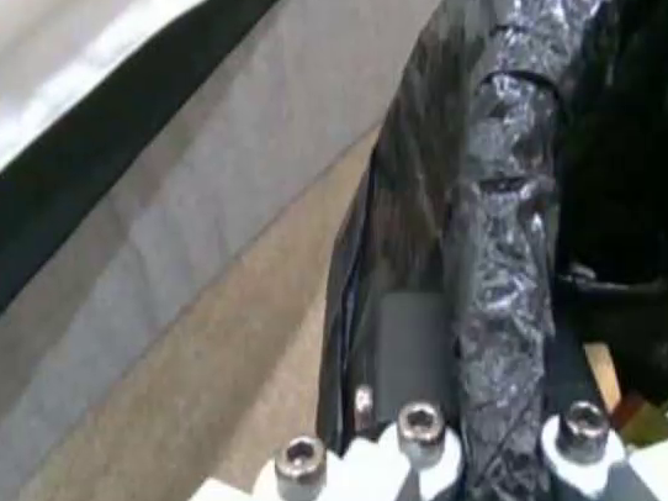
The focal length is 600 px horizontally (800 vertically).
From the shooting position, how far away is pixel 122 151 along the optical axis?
0.382 meters

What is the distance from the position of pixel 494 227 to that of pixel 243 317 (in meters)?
0.478

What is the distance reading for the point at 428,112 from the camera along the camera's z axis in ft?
0.426

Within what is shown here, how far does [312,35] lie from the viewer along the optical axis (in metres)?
0.539

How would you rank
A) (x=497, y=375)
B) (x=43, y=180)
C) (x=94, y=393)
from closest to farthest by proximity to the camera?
(x=497, y=375)
(x=43, y=180)
(x=94, y=393)

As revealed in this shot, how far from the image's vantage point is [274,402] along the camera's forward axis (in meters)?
0.519

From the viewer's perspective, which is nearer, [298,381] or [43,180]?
[43,180]

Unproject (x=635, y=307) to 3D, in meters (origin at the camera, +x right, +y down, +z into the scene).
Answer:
(0.134, 0.019, 0.252)

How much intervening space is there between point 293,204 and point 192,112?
17.0 centimetres

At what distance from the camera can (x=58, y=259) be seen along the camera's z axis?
43.7 centimetres

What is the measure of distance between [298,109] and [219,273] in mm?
137

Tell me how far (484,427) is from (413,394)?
0.047 feet

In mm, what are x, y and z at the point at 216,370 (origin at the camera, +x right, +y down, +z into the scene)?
(-101, 79, 539)

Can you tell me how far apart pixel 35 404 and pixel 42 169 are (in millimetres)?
198

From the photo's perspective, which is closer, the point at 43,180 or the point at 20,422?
the point at 43,180

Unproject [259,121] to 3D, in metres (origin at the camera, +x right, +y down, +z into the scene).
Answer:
(-0.062, -0.083, 0.535)

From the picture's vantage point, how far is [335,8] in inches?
21.47

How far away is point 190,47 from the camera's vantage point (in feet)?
1.313

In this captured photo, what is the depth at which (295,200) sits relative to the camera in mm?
625

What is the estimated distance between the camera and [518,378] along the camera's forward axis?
0.094 m

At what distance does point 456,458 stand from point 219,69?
1.368 ft

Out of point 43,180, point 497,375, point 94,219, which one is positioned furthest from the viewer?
point 94,219
